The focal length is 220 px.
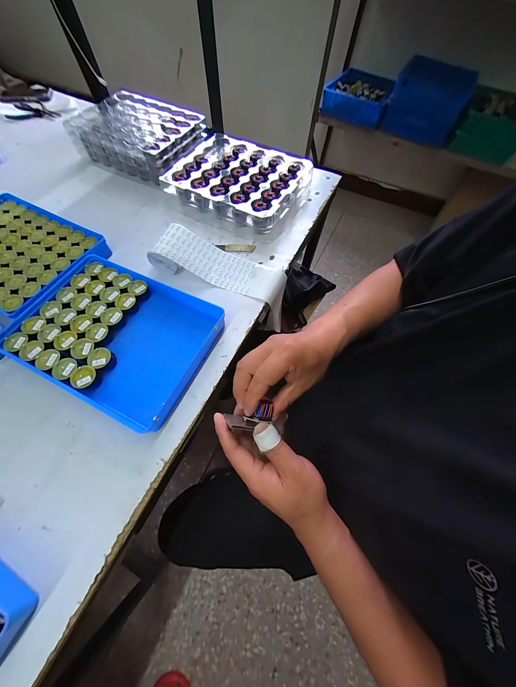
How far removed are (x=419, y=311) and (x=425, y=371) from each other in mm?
82

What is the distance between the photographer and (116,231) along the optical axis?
0.544 meters

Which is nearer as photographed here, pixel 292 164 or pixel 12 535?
pixel 12 535

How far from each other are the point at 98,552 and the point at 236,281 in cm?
46.5

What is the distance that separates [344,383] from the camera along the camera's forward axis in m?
0.283

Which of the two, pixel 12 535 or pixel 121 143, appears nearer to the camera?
pixel 12 535

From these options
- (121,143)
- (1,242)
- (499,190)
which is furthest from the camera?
(499,190)

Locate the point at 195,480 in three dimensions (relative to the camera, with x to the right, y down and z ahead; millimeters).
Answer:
(-273, 600, 971)

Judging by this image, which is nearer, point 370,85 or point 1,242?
point 1,242

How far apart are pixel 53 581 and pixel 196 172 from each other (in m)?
0.754

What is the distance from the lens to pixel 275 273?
1.576ft

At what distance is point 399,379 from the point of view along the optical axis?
9.55 inches

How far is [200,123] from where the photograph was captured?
0.623 m

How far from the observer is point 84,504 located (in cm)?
30.0

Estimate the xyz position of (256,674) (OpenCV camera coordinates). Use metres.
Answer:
(-0.004, 1.104, 0.737)

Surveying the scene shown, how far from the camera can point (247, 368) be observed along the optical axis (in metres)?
0.260

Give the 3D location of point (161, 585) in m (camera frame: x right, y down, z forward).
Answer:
(-0.359, 0.908, 0.828)

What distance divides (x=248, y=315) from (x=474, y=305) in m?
0.318

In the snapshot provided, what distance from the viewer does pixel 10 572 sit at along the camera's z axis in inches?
10.36

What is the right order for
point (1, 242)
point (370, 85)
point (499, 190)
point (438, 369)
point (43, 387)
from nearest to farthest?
point (438, 369) < point (43, 387) < point (1, 242) < point (370, 85) < point (499, 190)

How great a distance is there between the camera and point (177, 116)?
0.615 metres

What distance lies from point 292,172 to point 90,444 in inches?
27.50

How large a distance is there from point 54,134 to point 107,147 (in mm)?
423
